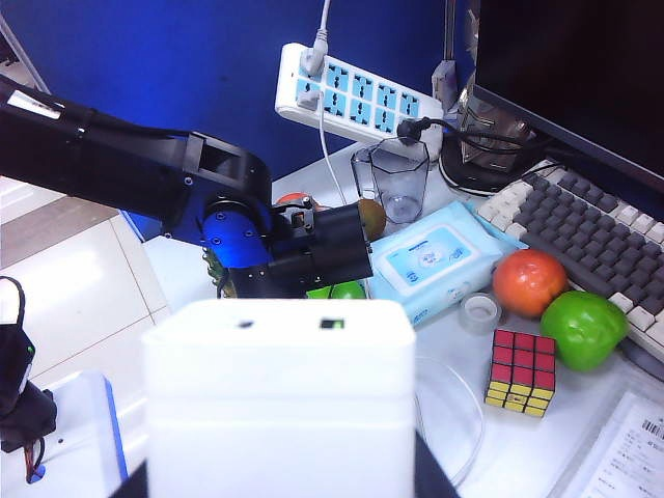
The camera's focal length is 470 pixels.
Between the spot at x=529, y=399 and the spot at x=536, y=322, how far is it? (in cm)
About 11 centimeters.
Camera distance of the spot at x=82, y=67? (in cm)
Looks like 54 centimeters.
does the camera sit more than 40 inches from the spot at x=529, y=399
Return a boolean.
False
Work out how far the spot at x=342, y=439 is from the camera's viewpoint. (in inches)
Roughly 3 inches from the viewpoint.
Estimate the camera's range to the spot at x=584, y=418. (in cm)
About 46 centimeters.
